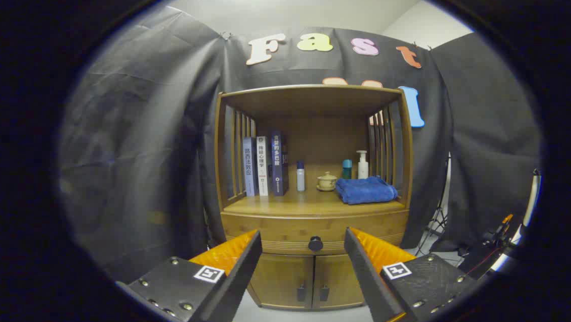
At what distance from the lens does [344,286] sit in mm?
356

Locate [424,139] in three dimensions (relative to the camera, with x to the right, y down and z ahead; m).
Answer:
(0.810, -0.167, 0.711)

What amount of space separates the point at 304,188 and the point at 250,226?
32.1 centimetres

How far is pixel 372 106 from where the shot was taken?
0.531 m

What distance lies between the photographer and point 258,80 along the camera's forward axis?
89.4 centimetres

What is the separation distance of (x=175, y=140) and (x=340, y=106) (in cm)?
72.0

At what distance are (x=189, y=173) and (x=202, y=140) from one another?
0.218 m

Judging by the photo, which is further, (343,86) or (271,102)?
(271,102)

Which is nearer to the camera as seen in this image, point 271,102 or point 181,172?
point 271,102

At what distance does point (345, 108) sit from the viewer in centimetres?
58.0

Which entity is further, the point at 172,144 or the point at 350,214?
the point at 172,144

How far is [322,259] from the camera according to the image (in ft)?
1.212

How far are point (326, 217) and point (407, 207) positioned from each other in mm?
242

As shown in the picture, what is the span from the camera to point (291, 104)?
0.555m

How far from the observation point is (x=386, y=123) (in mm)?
532

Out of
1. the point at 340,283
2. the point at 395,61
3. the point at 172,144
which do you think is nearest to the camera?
the point at 340,283

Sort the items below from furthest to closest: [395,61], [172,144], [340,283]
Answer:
1. [395,61]
2. [172,144]
3. [340,283]

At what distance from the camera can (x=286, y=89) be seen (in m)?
0.426

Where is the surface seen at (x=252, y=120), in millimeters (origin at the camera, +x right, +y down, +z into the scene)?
(-155, -210, 728)

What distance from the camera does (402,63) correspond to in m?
0.716

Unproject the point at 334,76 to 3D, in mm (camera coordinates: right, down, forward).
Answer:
(267, -566, 814)

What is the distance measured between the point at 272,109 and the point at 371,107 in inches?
14.96

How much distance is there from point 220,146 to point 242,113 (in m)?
0.245
